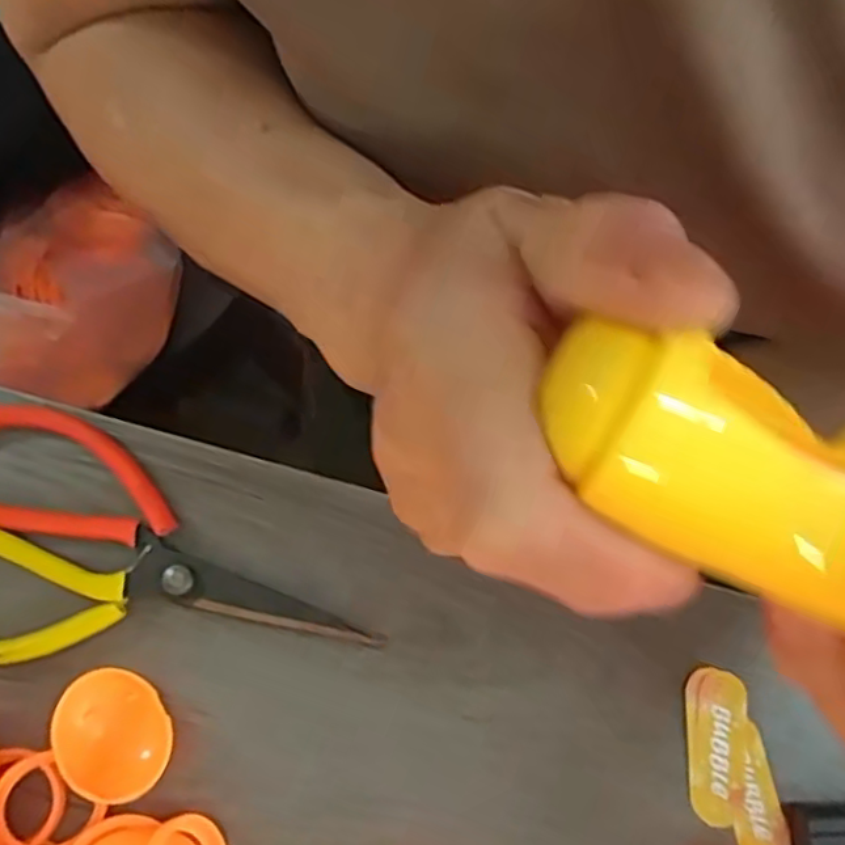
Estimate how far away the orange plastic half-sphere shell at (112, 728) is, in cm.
25.4
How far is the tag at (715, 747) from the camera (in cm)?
26.6
